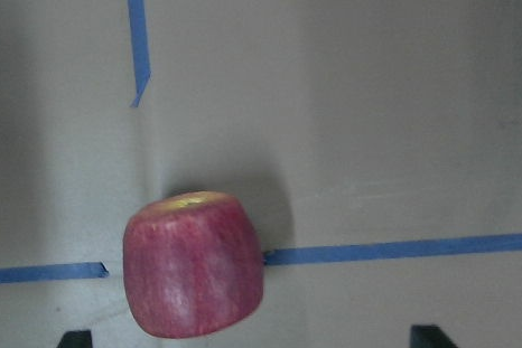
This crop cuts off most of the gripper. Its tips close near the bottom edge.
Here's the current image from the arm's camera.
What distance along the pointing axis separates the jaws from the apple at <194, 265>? About 3.9in.
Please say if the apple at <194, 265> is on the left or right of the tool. Left.
